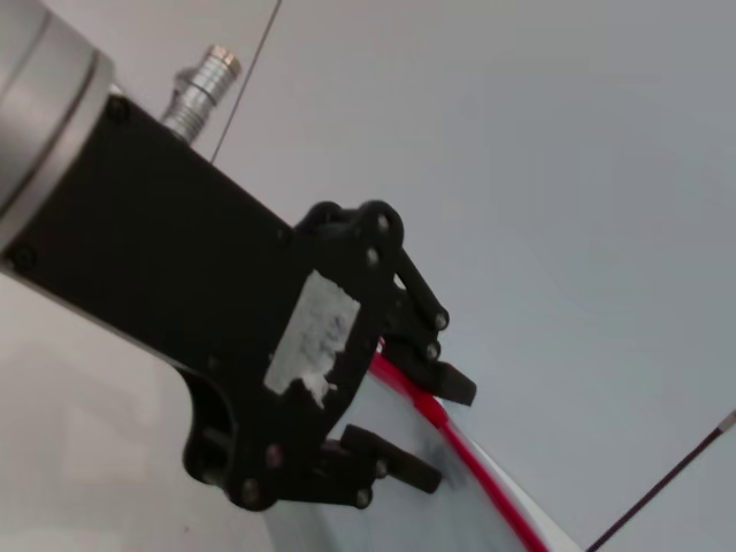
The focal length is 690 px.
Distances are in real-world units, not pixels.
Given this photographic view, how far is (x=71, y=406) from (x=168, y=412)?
0.153ft

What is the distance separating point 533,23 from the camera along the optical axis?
1.381 feet

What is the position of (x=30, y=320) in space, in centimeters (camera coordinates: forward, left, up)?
(36.7, 18.0, -2.2)

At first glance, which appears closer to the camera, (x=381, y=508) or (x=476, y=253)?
(x=381, y=508)

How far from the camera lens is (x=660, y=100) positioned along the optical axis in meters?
0.38

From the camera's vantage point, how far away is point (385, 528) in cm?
36.8

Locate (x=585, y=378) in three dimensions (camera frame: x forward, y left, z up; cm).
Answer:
(42.4, -12.7, -6.1)

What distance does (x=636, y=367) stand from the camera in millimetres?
405

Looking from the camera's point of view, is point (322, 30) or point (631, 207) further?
point (322, 30)

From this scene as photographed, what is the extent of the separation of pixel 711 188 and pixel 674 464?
156 millimetres

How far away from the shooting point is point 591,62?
40.1cm

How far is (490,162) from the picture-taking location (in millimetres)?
446

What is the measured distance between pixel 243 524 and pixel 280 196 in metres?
0.30

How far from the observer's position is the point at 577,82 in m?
0.41

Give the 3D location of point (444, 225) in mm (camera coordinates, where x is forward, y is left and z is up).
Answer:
(472, -47, 35)

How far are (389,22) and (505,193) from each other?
149 millimetres

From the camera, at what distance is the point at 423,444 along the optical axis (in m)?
0.43

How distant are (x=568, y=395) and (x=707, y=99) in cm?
18.6

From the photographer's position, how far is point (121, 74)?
673mm

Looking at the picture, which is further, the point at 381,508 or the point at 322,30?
the point at 322,30

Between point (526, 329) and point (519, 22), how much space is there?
189mm
